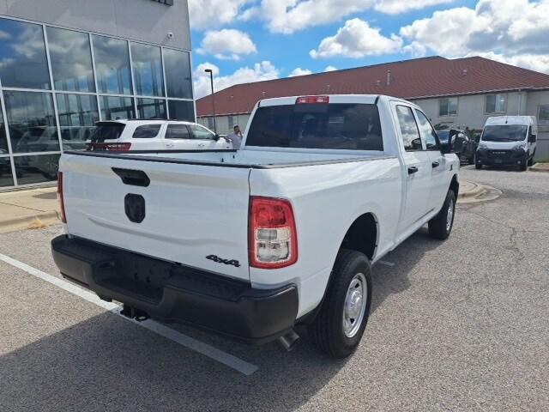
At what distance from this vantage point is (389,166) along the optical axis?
347cm

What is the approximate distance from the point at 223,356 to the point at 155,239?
111 centimetres

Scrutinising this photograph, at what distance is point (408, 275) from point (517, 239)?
2.58 metres

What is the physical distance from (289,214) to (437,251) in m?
4.11

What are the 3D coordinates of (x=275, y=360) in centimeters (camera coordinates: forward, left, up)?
(302, -1, -115)

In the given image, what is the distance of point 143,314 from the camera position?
9.12 feet

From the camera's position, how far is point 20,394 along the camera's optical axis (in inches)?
104

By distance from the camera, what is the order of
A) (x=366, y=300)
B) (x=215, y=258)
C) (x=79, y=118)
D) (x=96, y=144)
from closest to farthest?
(x=215, y=258), (x=366, y=300), (x=96, y=144), (x=79, y=118)

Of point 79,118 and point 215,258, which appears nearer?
point 215,258

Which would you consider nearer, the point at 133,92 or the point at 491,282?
the point at 491,282

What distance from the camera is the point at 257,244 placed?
2.16 metres

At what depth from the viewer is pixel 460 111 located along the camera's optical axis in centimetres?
3105

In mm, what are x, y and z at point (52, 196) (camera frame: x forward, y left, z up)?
(10062, 5483, 244)

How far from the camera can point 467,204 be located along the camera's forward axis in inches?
346

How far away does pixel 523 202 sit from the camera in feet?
30.3

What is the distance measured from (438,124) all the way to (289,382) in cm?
3198

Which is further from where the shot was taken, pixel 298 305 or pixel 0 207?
pixel 0 207

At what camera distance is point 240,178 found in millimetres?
2127

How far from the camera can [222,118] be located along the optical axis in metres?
44.2

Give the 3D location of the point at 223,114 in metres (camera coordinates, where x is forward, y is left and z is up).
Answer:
(43.84, 5.50, 9.84)

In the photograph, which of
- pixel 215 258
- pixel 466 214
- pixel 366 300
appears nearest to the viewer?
pixel 215 258

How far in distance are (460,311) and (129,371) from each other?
113 inches

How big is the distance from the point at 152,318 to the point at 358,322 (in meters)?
1.54
